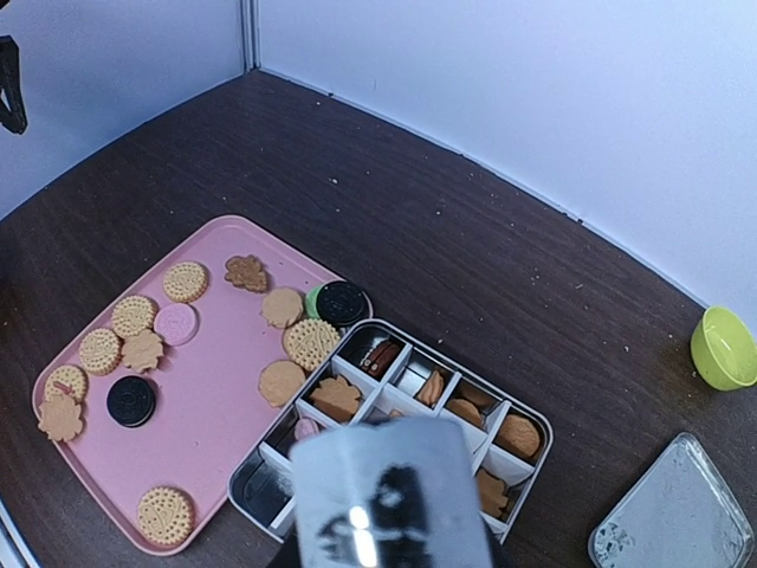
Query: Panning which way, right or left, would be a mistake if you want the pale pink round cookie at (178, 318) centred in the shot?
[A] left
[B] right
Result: B
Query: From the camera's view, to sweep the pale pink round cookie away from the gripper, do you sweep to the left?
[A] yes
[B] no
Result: A
